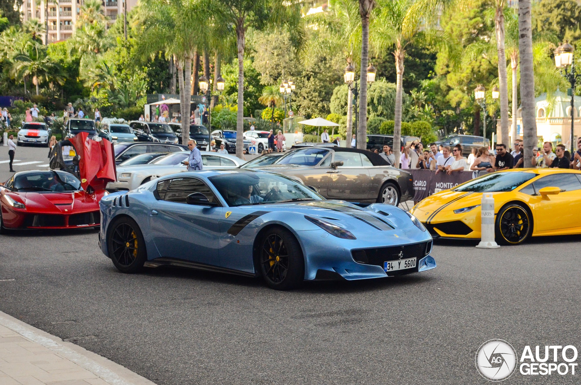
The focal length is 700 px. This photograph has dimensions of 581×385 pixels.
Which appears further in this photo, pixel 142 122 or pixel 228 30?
pixel 142 122

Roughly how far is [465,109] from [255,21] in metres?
46.2

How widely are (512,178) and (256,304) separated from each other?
7.12 meters

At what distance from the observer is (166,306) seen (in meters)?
7.00

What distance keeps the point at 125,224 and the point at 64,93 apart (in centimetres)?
7230

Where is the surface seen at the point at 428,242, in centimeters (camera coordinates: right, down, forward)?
(157, 57, 802)

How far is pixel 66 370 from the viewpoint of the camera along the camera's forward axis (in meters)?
4.67

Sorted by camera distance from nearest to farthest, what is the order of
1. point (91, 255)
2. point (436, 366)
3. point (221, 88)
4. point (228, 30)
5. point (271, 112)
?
point (436, 366), point (91, 255), point (228, 30), point (221, 88), point (271, 112)

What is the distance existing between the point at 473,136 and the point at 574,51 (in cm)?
2059

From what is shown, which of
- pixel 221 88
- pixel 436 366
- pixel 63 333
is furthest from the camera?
pixel 221 88

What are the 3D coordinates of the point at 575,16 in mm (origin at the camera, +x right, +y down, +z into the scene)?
(32071, -19781, 78938)

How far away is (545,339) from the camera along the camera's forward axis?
17.8 ft

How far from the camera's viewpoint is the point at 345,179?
1708 cm

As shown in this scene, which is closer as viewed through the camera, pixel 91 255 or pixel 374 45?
pixel 91 255

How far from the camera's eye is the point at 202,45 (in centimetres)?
3241

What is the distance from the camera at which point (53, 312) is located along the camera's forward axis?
6.82 metres

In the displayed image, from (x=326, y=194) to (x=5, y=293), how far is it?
9919mm

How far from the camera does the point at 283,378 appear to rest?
4.61 m

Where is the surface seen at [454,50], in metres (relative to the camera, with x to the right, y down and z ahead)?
(8.05, -6.94, 34.38)

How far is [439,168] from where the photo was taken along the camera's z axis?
18250 millimetres

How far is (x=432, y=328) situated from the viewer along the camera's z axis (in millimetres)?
5816

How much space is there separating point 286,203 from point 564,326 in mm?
3426

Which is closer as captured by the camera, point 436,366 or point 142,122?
point 436,366
